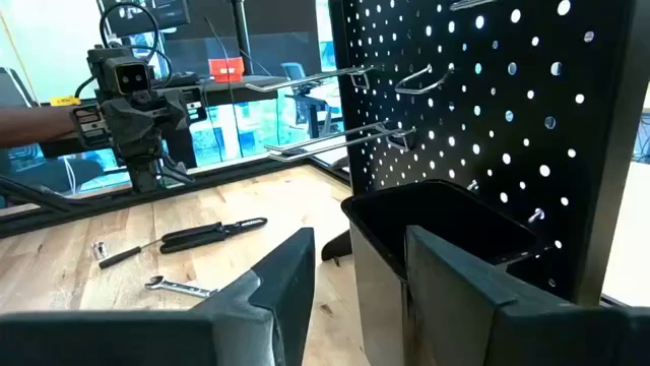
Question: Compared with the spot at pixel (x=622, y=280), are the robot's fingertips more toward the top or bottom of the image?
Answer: Top.

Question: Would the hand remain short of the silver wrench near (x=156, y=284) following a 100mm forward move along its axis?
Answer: Yes.

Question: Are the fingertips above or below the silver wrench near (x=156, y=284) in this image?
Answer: Above.

